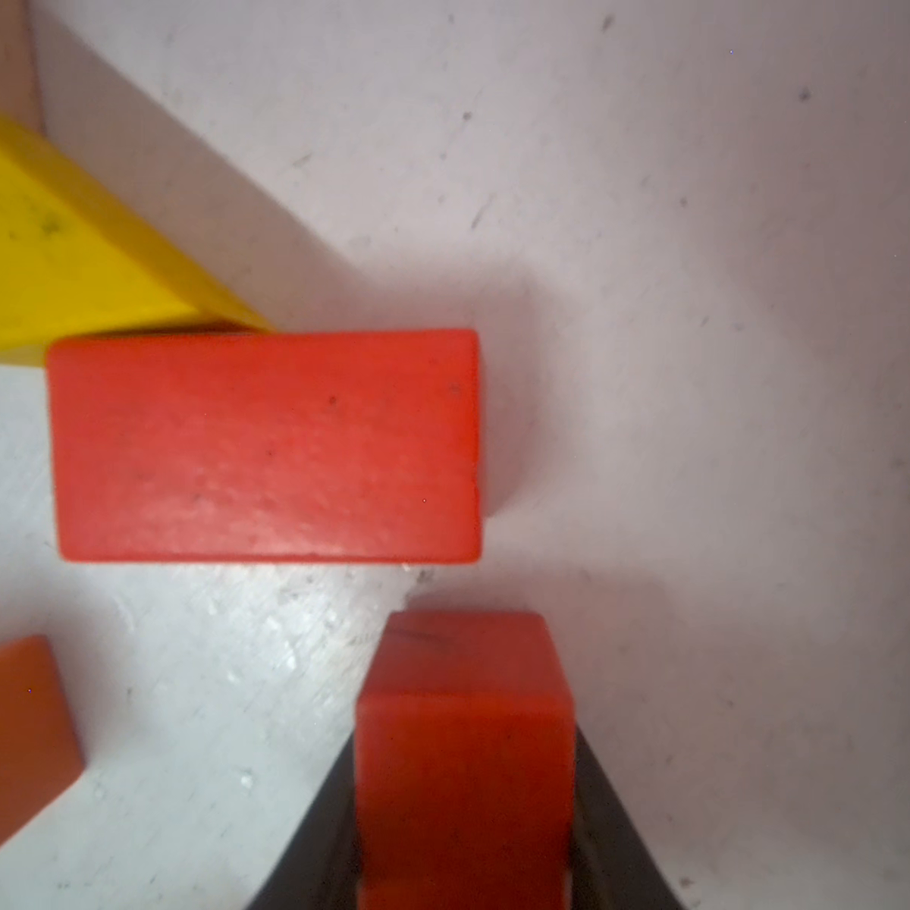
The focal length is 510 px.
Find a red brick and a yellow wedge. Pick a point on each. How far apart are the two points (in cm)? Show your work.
Red brick: pixel (464, 789), depth ≈ 6.6 cm
Yellow wedge: pixel (4, 237), depth ≈ 7.0 cm
Offset across the image ≈ 9.3 cm
Depth offset = 7.0 − 6.6 = 0.4 cm
Straight-line distance = √(offset across the image² + depth offset²) = √(9.3² + 0.4²) = 9.3 cm
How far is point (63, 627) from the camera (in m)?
0.103
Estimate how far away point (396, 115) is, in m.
0.090
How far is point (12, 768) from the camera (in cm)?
9.2
